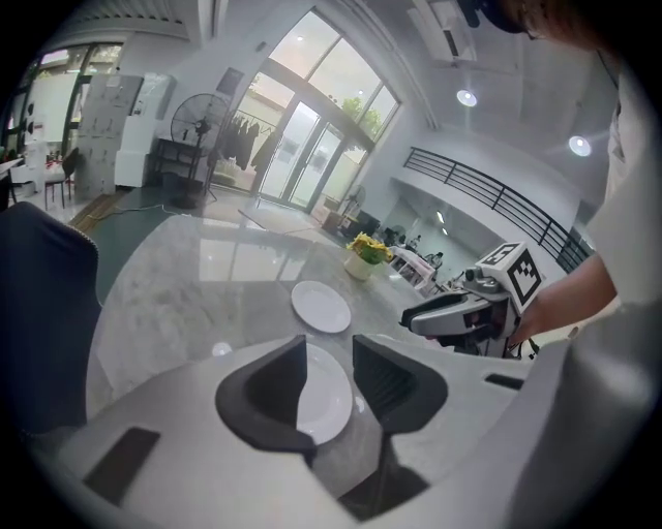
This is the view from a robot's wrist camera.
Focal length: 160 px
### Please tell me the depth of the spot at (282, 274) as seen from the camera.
39.9 centimetres

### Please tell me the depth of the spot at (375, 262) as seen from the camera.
57.9 centimetres

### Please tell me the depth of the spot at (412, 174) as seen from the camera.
437.5 centimetres

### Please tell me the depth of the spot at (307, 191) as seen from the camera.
397.8 centimetres

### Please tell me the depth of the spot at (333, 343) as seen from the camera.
29.4 centimetres

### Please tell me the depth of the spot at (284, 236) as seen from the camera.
59.7 centimetres

